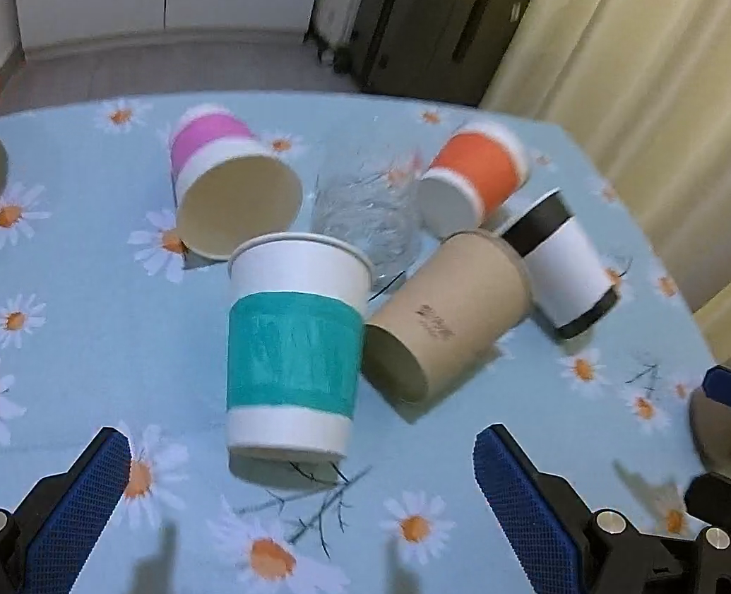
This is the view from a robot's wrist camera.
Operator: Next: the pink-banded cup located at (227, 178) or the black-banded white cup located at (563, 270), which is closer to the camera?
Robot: pink-banded cup
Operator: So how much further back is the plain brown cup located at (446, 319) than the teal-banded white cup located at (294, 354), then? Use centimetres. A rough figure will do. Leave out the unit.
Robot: 4
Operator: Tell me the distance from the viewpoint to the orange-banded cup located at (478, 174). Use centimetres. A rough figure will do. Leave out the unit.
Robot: 30
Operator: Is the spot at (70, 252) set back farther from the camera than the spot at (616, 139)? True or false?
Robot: false
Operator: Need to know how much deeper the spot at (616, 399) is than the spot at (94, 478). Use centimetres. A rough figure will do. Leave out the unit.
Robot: 22
